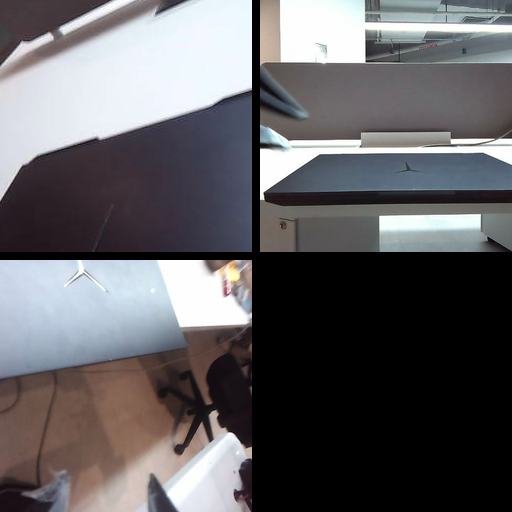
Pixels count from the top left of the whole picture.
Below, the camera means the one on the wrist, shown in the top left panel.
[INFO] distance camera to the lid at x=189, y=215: 33 cm
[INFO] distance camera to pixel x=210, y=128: 39 cm
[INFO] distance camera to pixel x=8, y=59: 120 cm
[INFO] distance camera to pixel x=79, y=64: 83 cm
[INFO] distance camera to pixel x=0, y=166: 68 cm
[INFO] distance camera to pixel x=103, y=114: 60 cm
